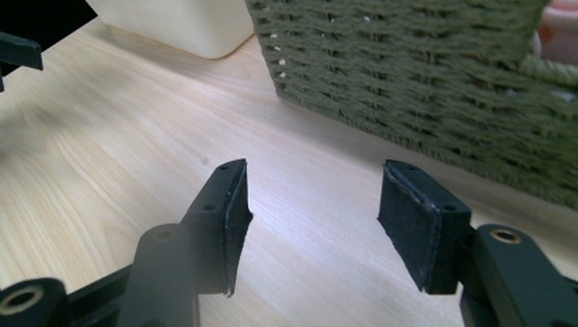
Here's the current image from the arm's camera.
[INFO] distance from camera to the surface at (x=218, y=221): 71 mm.
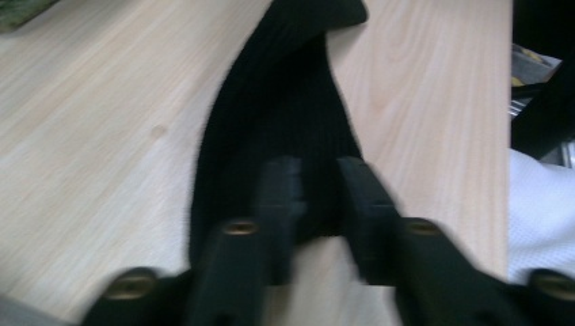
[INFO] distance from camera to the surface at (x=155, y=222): 102 mm.
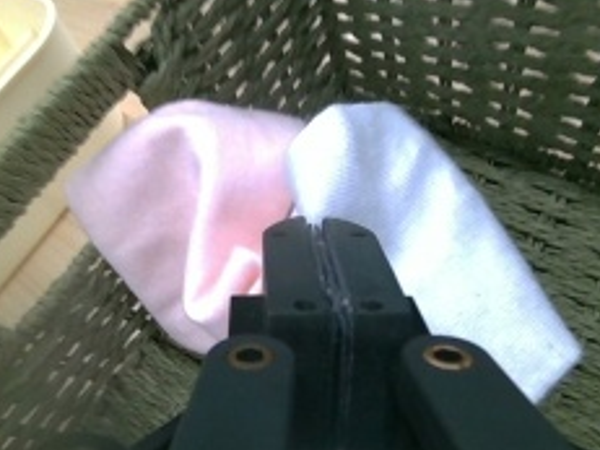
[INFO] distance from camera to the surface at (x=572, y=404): 183 mm.
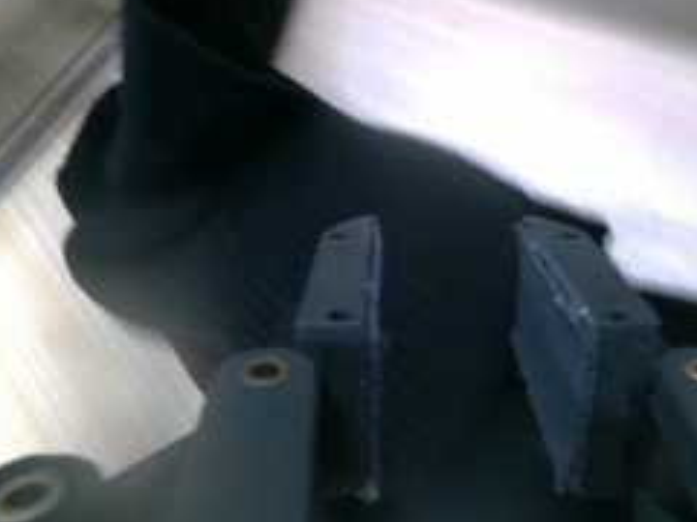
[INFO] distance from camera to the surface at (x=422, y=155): 168 mm.
